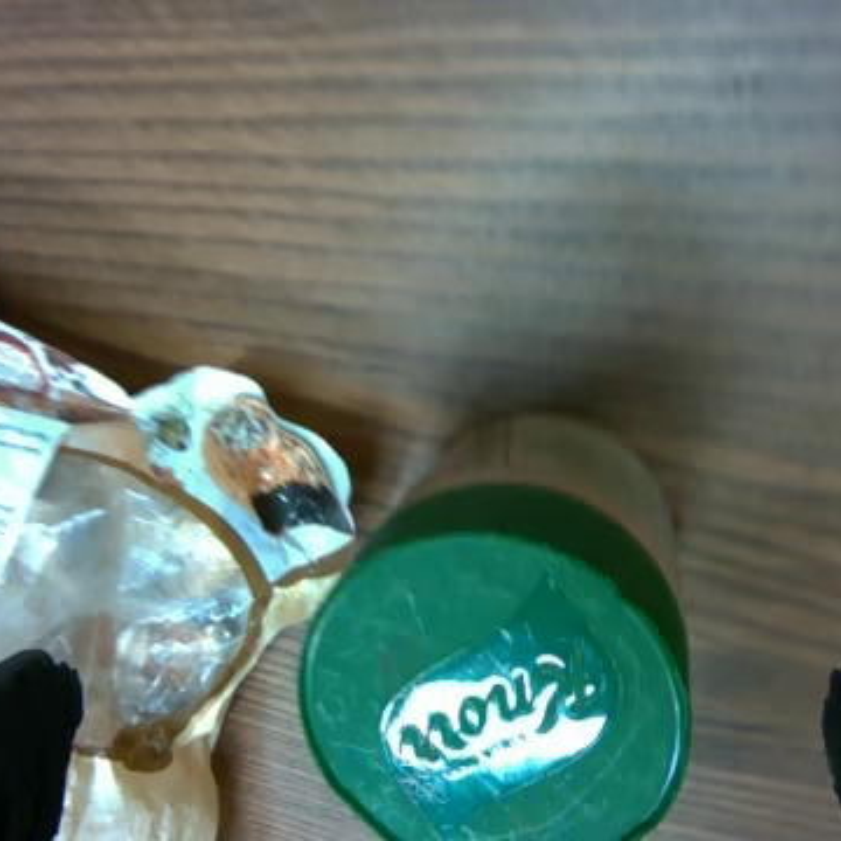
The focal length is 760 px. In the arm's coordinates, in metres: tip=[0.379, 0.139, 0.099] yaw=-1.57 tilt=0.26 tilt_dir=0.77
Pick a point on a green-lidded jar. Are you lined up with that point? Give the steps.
Green-lidded jar: pixel (496, 673)
Where the gripper would land: (491, 610)
Error right in the image ≈ 0.001 m
Error up in the image ≈ -0.011 m
Image right, in the arm's axes = (cos(yaw), sin(yaw)) = (cos(-1.57), sin(-1.57)) = (0.001, -1.000)
Image up, in the arm's axes = (-sin(yaw), cos(yaw)) = (1.000, 0.001)
Move = error right · image right + error up · image up = 0.001 · (0.001, -1.000) + (-0.011) · (1.000, 0.001) = (-0.011, -0.001) m
Target = tip + move = (0.379, 0.139) + (-0.011, -0.001) = (0.368, 0.138) m
Length of the move = √((-0.011)² + (-0.001)²) = 0.011 m
Lined up (within 0.02 m)? 0.011 < 0.02, so yes
